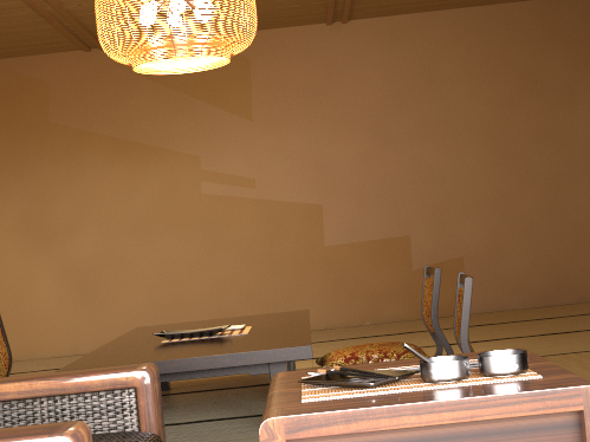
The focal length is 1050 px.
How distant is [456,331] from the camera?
4.56m

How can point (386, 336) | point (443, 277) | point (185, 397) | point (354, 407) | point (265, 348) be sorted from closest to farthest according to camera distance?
point (354, 407) → point (265, 348) → point (185, 397) → point (386, 336) → point (443, 277)

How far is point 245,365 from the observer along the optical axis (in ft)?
13.6

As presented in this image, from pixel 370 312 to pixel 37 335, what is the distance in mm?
2747

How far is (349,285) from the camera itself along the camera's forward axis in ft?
28.2

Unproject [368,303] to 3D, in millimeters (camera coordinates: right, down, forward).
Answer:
(598, 672, 8578)

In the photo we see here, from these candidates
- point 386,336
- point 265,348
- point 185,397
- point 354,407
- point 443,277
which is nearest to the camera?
point 354,407

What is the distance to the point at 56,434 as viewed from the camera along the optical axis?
4.92 ft

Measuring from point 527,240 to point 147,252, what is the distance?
3116mm

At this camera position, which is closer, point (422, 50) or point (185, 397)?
point (185, 397)

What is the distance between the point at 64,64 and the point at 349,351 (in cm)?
439

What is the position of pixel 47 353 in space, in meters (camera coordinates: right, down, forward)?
(-2.04, 1.10, 8.60)

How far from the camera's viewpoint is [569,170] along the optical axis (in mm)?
8579

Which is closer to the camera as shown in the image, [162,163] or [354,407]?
[354,407]

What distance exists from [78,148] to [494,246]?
3.51 meters

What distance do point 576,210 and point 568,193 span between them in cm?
16

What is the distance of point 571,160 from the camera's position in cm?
859

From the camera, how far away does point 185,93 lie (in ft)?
28.3

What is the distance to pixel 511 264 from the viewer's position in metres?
8.58

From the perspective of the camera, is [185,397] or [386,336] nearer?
[185,397]

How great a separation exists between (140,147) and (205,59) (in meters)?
3.20

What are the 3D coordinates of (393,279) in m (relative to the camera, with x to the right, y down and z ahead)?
(0.80, 0.48, 8.58)

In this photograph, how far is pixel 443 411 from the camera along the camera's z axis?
1.61 metres
